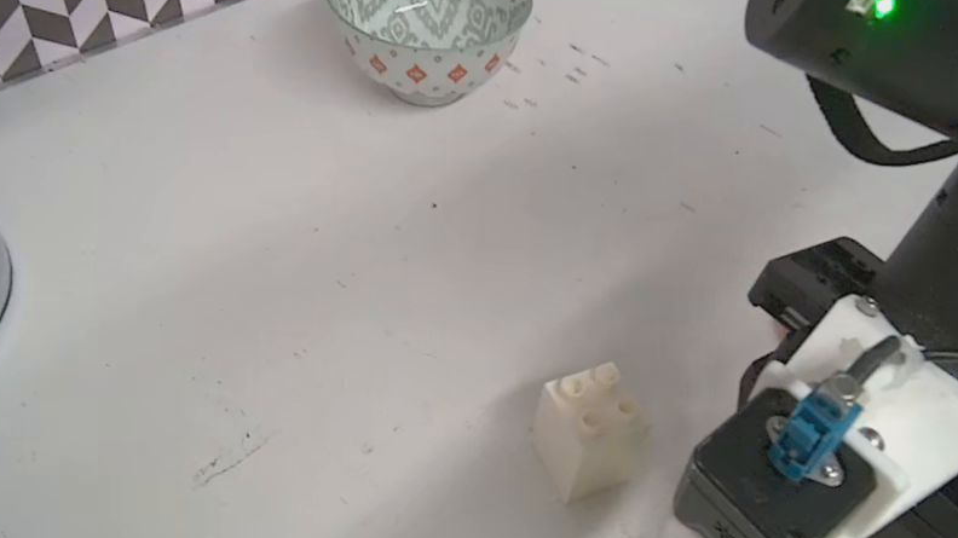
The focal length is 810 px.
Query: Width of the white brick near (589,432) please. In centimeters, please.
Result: Roughly 4.3 centimeters.
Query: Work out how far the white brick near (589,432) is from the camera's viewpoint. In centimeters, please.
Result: About 29.9 centimeters.
